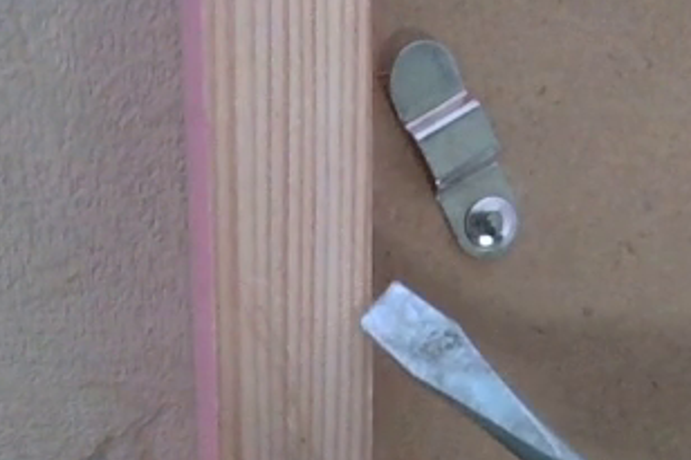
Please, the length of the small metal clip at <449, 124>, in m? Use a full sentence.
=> The overall length of the small metal clip at <449, 124> works out to 0.024 m.
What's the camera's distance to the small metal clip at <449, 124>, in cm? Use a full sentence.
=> From the lens, the small metal clip at <449, 124> is about 9.0 cm away.
